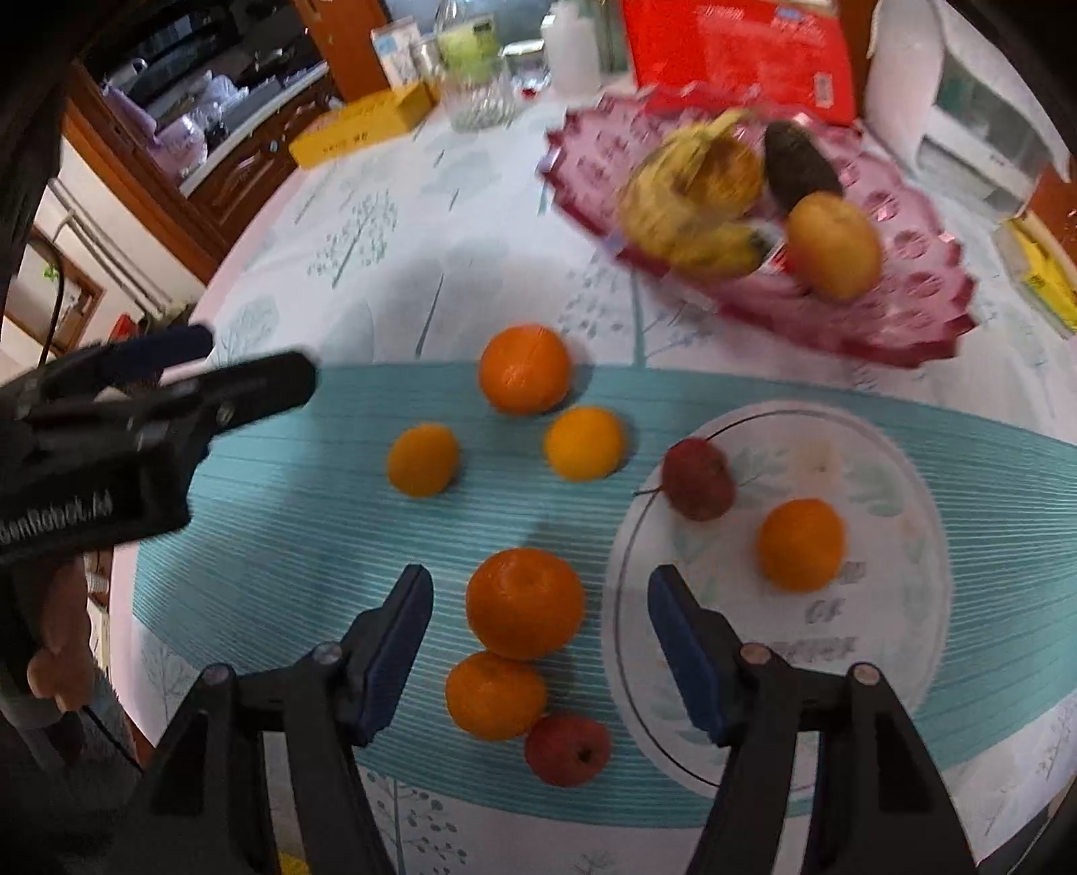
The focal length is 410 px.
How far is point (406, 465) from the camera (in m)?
0.176
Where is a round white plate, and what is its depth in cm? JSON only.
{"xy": [884, 503], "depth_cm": 15.8}
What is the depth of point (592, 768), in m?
0.126
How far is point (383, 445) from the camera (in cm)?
21.4
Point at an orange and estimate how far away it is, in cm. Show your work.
Pixel: (525, 596)
Endpoints: (471, 628), (577, 576)
Size in pixels = √((577 - 471)² + (628 - 576)²) = 118 px
Actual size ≈ 4.4 cm
Depth = focal length × actual size / size in pixels = 410 × 4.4 / 118 = 15.3 cm
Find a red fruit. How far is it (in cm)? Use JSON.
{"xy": [566, 748], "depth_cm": 12.6}
